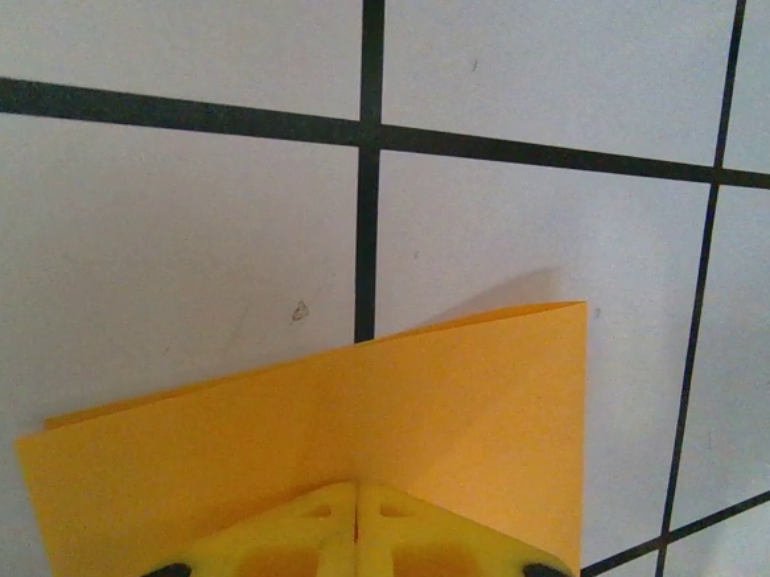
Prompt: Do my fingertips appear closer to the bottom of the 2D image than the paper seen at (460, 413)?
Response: yes

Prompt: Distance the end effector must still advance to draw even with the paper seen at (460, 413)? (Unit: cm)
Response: 1.1 cm

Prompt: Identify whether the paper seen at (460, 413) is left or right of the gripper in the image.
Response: right

